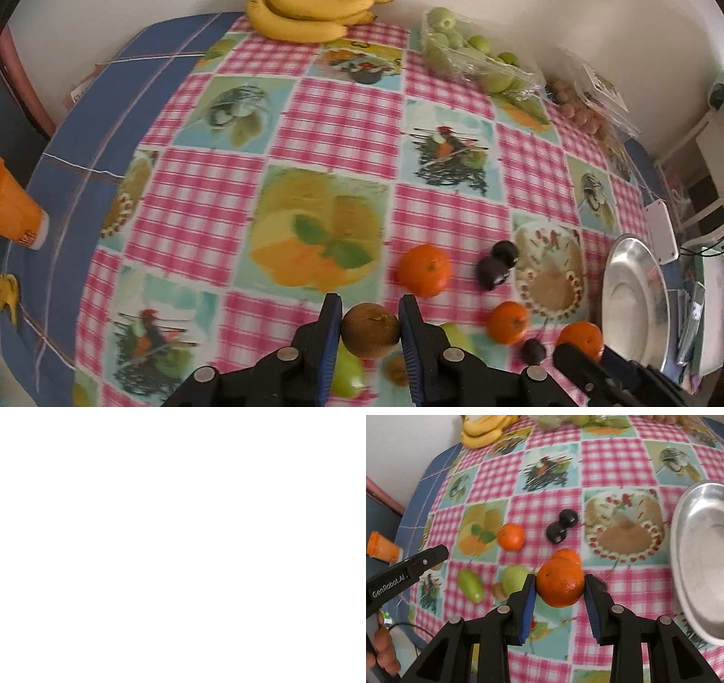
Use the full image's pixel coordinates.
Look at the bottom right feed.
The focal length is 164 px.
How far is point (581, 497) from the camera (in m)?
0.235
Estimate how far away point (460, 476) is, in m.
0.358
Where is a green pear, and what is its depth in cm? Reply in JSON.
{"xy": [514, 579], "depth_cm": 17.9}
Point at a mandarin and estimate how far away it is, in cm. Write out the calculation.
Location: (511, 536)
Endpoints: (509, 551), (512, 523)
Span in the image = sqrt((512 - 509)^2 + (551 - 523)^2) = 28 px
Real span ≈ 3.8 cm
Distance = focal length * real span / span in the image = 164 * 3.8 / 28 = 22.3 cm
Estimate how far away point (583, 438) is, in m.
0.283
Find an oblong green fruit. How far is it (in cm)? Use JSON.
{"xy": [470, 585], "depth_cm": 19.7}
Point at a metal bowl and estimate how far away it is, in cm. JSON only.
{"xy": [689, 582], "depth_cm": 14.9}
